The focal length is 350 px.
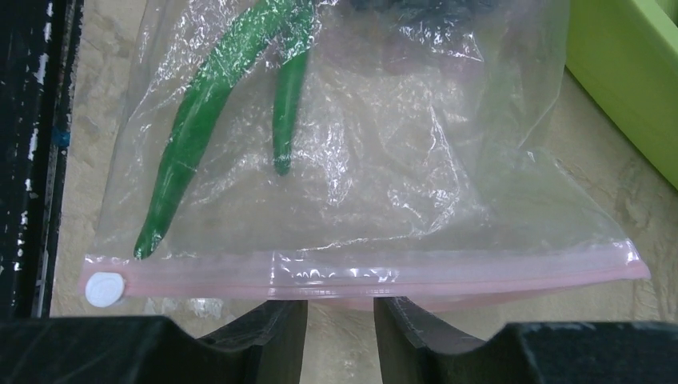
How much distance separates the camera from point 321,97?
21.5 cm

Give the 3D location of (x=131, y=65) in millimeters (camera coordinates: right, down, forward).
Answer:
(-131, -80, 211)

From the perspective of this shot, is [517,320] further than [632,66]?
Yes

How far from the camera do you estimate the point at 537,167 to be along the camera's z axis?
222mm

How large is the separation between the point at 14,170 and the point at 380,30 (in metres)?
0.234

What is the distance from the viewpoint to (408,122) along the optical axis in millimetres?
219

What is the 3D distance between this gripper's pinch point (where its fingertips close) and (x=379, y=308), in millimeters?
29

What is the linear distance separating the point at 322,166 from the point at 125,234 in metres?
0.122

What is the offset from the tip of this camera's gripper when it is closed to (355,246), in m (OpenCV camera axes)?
(0.008, -0.007, 0.055)

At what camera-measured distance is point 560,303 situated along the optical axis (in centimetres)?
21.8

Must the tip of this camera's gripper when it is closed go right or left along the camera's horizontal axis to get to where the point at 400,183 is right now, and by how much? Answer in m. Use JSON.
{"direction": "right", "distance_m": 0.036}

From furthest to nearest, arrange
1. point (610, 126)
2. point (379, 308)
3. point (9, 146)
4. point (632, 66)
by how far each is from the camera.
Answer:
point (610, 126) > point (9, 146) > point (632, 66) > point (379, 308)

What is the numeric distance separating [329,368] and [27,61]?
255 mm

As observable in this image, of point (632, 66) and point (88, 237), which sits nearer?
point (632, 66)

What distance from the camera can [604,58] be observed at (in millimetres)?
187

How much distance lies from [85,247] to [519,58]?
0.295 metres

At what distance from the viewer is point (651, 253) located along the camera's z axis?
225 millimetres

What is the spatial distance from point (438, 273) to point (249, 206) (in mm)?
116

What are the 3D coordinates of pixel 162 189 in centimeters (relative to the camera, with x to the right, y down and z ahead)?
(-8.6, -0.3, 16.4)

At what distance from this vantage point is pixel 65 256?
20.0 centimetres

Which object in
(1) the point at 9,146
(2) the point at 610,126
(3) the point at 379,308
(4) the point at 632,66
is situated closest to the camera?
(3) the point at 379,308

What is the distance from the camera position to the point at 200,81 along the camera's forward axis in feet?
0.536

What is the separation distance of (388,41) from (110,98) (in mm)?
176

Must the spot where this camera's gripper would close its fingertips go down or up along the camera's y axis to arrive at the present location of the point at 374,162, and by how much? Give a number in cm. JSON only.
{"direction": "up", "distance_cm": 5.6}

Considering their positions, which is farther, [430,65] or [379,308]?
[430,65]

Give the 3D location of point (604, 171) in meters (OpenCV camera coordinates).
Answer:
(0.172, -0.016, 0.227)

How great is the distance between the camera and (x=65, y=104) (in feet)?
0.675
